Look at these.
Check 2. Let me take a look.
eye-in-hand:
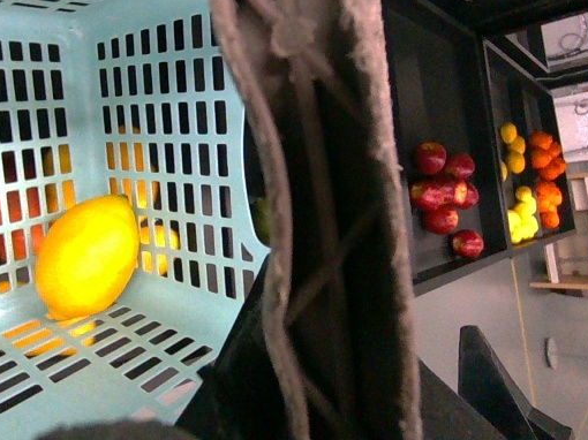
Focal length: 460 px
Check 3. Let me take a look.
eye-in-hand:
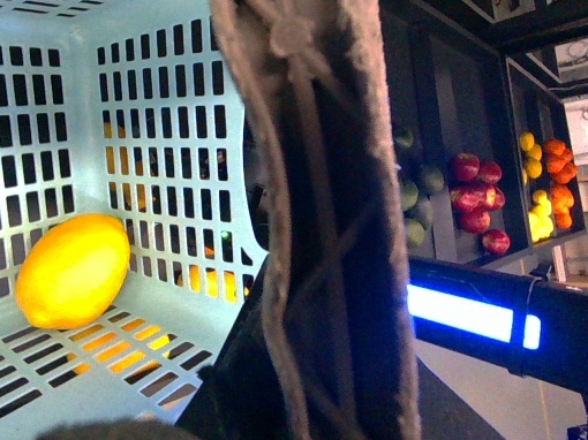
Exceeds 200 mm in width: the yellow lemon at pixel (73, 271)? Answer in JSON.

{"answer": false}

